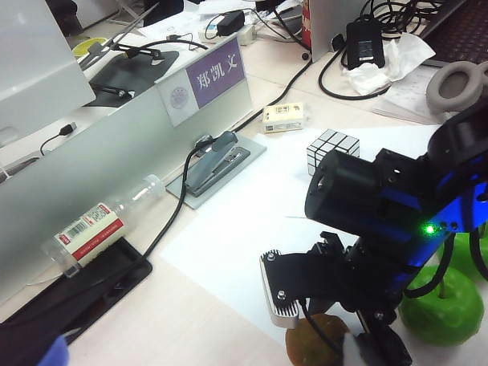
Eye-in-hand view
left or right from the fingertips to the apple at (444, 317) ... right
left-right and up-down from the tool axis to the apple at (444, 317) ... right: 208 mm / down: 198 mm
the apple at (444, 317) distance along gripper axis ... 190 mm
